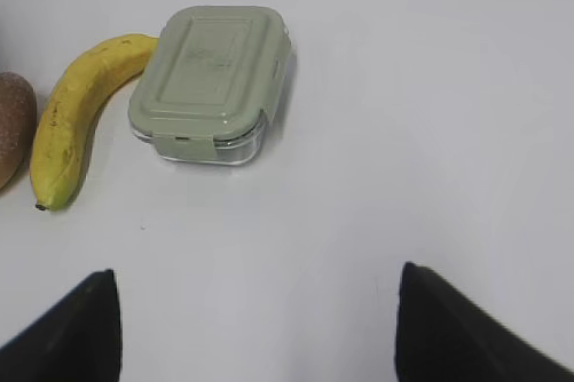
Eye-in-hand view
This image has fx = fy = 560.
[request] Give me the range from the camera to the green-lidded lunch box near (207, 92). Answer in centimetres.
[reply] 40.9 cm, roughly.
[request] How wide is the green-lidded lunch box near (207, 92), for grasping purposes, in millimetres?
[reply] The green-lidded lunch box near (207, 92): about 105 mm.
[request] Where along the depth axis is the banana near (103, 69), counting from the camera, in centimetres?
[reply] That's 48.7 cm.
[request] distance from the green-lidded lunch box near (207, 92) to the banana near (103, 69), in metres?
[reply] Straight line: 0.130 m.
